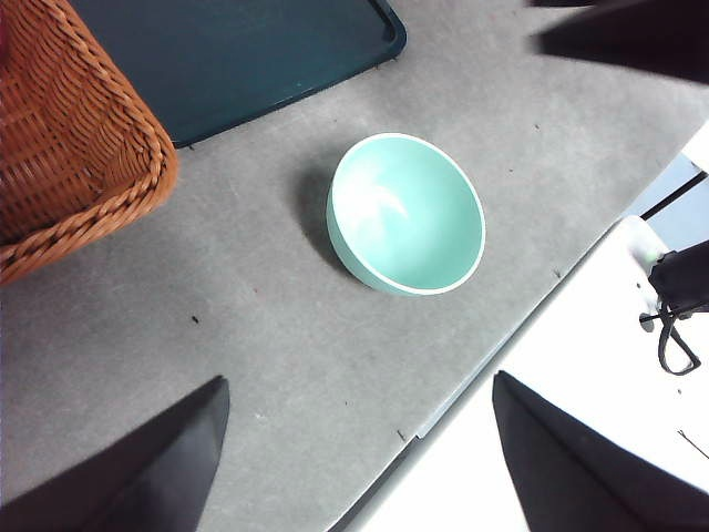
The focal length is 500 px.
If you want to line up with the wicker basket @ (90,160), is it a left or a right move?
left
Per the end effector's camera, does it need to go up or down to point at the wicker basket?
up
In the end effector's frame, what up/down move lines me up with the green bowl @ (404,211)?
down 3.0 centimeters
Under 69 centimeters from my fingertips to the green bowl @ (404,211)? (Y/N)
Y
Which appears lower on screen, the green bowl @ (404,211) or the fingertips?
the fingertips
